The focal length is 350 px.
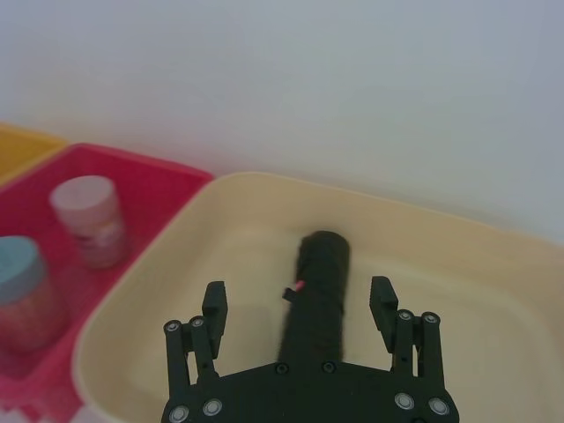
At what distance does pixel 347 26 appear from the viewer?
243 mm

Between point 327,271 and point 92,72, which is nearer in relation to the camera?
point 327,271

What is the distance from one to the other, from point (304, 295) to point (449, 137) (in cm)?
16.2

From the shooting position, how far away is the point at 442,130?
10.29 inches

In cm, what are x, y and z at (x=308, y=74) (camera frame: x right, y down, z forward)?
(2.4, -10.9, 27.3)

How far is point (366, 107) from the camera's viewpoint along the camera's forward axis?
0.272m

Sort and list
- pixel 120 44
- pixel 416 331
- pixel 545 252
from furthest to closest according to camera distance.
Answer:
pixel 120 44
pixel 545 252
pixel 416 331

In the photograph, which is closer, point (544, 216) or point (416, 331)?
point (416, 331)

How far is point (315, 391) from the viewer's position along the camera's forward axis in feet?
0.334

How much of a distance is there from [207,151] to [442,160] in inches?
8.70

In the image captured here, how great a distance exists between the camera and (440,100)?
24.9 cm

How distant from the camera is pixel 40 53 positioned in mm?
357

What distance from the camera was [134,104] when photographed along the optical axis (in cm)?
35.5

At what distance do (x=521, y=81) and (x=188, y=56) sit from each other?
10.01 inches

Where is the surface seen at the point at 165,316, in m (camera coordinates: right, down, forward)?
(-0.087, 0.081, 0.266)

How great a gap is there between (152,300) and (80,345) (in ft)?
0.211

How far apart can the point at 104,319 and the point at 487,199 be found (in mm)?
294

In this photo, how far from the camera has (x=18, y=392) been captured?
0.588 ft

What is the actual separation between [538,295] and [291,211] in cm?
20.4

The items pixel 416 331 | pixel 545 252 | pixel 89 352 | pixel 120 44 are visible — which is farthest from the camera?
pixel 120 44

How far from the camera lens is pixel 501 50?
0.716ft

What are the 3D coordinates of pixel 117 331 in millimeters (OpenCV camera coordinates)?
(-103, 77, 221)
